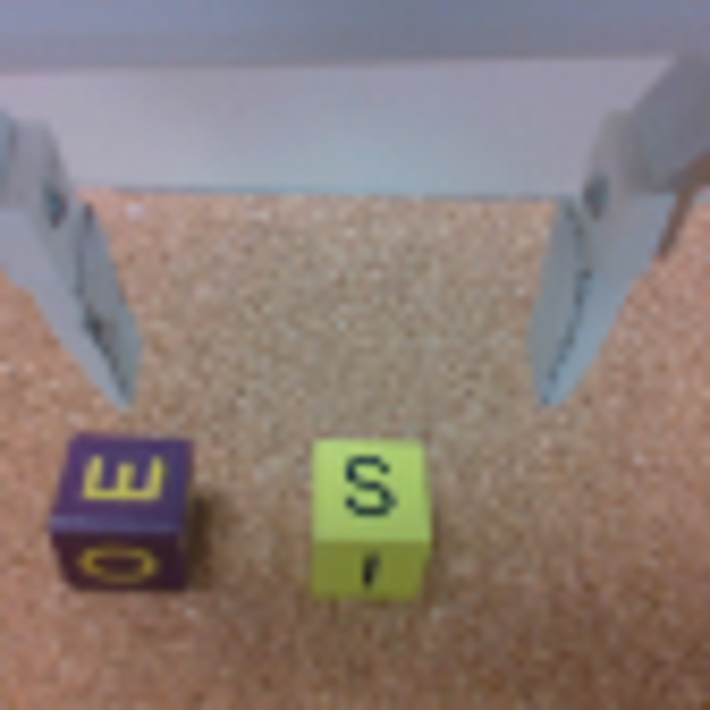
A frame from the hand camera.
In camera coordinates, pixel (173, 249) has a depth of 37.3 cm.
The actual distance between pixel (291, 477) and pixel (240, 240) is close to 12.1 cm.
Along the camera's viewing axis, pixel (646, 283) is 38.0 cm out.
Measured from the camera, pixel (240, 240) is 37.8 cm away.
